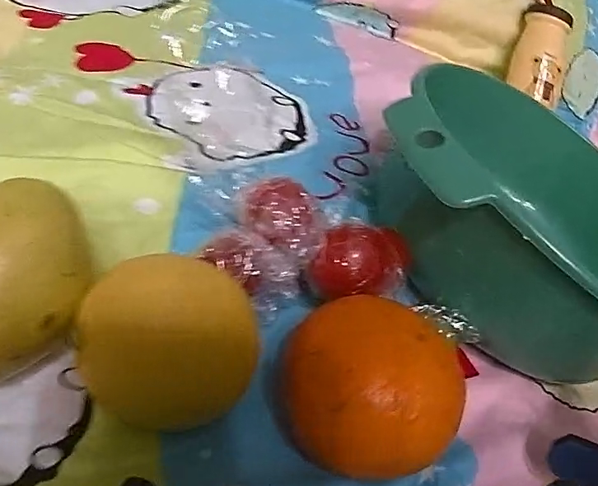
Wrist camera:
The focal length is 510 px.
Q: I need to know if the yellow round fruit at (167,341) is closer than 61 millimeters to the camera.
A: nope
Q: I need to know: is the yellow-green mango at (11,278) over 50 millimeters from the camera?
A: yep
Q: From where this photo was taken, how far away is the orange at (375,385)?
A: ~142 millimeters
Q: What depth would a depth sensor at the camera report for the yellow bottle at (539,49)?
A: ~533 millimeters
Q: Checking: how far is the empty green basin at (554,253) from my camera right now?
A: ~168 millimeters
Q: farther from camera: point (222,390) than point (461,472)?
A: nope
